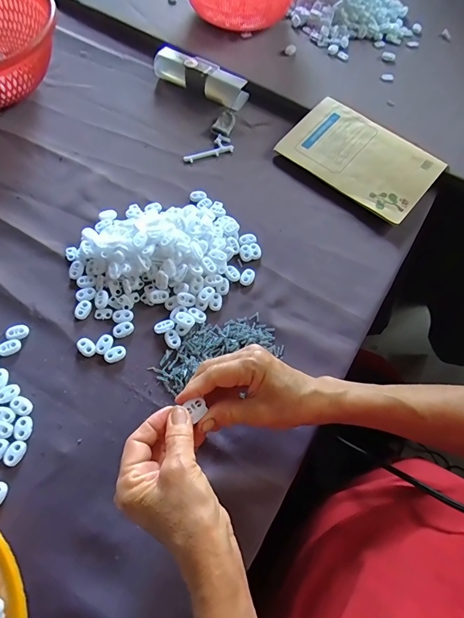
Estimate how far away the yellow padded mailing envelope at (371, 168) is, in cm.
51.8
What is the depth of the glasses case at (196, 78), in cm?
58.0
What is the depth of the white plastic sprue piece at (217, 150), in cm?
53.6
